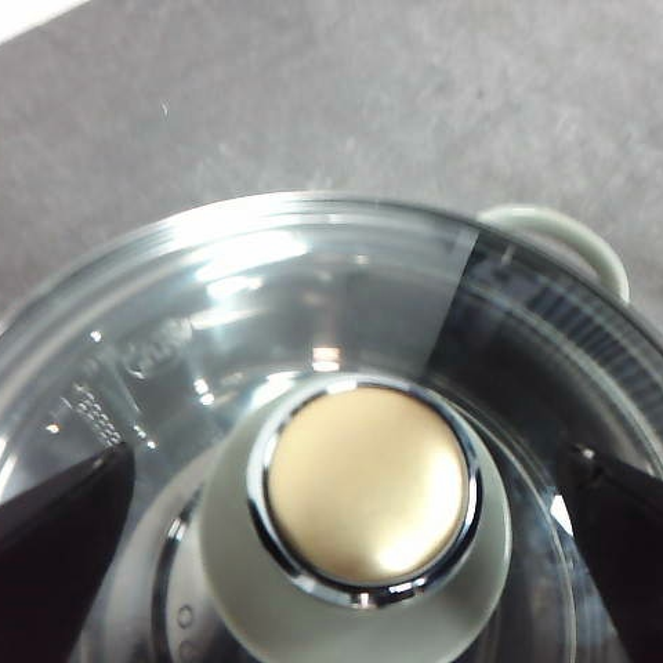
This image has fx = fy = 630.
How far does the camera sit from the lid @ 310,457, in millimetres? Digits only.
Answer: 128
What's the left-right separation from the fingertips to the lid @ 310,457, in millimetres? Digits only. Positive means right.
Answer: -7
